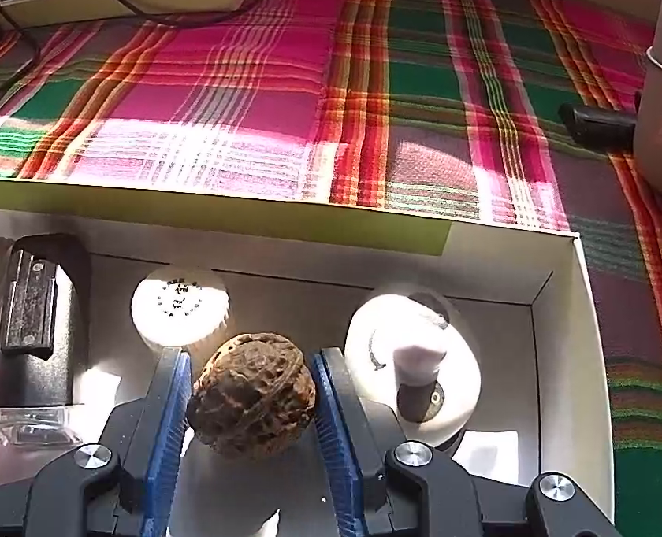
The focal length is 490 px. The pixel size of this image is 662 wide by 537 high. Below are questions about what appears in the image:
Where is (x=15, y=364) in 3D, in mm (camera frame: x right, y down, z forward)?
(-83, 27, 108)

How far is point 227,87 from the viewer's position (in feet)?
0.733

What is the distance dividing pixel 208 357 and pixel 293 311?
31 mm

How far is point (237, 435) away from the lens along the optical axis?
104 mm

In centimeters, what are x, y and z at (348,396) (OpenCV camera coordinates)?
(0.4, 2.7, 10.0)

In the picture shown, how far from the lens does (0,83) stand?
23.5cm

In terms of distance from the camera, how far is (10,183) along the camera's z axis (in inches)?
5.10

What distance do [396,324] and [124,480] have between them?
0.072m

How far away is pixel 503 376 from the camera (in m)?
0.134

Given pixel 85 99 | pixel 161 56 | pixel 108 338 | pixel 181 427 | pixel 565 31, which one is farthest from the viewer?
pixel 565 31

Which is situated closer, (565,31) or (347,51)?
(347,51)

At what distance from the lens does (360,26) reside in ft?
0.874

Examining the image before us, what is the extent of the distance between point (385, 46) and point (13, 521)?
0.268 metres

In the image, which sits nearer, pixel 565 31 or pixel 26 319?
pixel 26 319

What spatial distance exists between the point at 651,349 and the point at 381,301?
106 millimetres

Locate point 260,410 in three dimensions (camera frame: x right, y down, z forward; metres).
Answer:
(-0.015, 0.031, 0.102)

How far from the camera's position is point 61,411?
0.351 feet

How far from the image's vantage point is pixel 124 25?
0.269 meters

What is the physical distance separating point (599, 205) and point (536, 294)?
74 mm

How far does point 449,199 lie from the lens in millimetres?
178

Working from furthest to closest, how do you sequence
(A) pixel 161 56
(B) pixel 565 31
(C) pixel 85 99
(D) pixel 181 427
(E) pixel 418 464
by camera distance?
(B) pixel 565 31, (A) pixel 161 56, (C) pixel 85 99, (D) pixel 181 427, (E) pixel 418 464

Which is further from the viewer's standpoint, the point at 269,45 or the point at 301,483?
the point at 269,45
